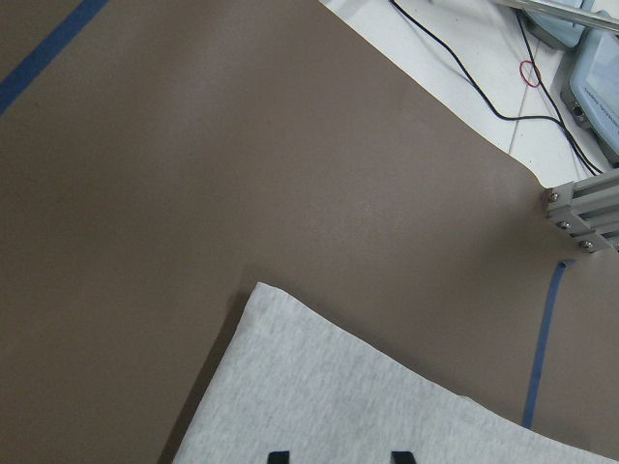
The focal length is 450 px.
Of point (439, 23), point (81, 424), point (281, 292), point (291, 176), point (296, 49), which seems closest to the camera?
point (81, 424)

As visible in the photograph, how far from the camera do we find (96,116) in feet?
0.80

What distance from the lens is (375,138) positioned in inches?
13.10

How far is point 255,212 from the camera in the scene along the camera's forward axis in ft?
0.90

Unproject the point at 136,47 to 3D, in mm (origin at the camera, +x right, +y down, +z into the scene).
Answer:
(-102, -110, 264)

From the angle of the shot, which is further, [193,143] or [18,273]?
[193,143]

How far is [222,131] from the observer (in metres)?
0.28

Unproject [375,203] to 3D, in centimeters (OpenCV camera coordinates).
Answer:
(4.7, -2.2, 31.9)

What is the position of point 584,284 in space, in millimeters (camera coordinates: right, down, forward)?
(247, 45, 405)

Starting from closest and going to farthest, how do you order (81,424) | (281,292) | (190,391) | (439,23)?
(81,424) → (190,391) → (281,292) → (439,23)

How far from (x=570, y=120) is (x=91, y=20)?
630 mm

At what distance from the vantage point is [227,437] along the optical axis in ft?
0.77

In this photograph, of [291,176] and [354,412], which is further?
[291,176]

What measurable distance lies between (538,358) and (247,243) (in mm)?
253

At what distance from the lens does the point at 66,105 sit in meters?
0.24

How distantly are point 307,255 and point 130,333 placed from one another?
112 millimetres

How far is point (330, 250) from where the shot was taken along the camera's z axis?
0.29 meters

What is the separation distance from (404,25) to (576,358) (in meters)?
0.40

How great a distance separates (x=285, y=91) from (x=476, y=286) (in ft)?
0.66

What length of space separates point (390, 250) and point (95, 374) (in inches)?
7.70

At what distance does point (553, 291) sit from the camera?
383 millimetres

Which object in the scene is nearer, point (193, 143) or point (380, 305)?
point (193, 143)

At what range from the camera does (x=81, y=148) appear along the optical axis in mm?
238
